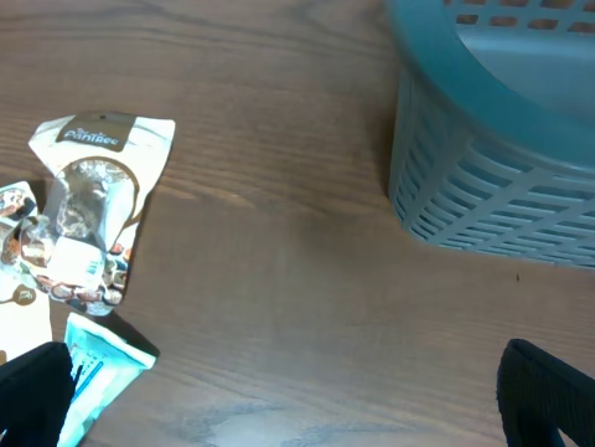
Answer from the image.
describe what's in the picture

A few packets lie on the left, a blue-green plastic basket stands at the upper right, and dark gripper tips show at the bottom corners.

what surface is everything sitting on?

Dark brown wood-grain surface

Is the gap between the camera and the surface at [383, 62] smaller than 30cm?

No

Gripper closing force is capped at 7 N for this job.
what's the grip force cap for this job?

The grip force is capped at 7 N.

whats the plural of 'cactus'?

Cacti or cactuses

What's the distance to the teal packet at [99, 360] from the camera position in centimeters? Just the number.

33.6

